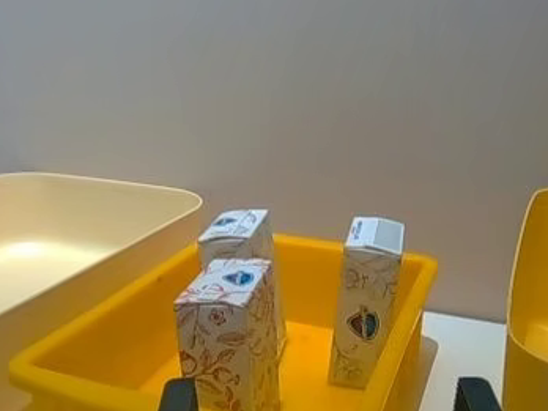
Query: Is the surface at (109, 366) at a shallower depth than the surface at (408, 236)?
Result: Yes.
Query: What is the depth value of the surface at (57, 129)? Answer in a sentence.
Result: The surface at (57, 129) has a depth from the camera of 627 millimeters.
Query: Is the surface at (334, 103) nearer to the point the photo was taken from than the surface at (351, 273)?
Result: No.
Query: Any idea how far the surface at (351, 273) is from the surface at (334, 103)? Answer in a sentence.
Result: The surface at (351, 273) and the surface at (334, 103) sit about 185 millimeters from each other.
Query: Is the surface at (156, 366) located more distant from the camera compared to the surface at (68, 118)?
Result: No.
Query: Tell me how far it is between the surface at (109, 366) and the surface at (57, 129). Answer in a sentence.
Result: The segment joining the surface at (109, 366) and the surface at (57, 129) has a length of 335 millimeters.
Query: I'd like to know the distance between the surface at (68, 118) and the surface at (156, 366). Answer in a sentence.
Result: A straight line from the surface at (68, 118) to the surface at (156, 366) would be 306 millimeters long.
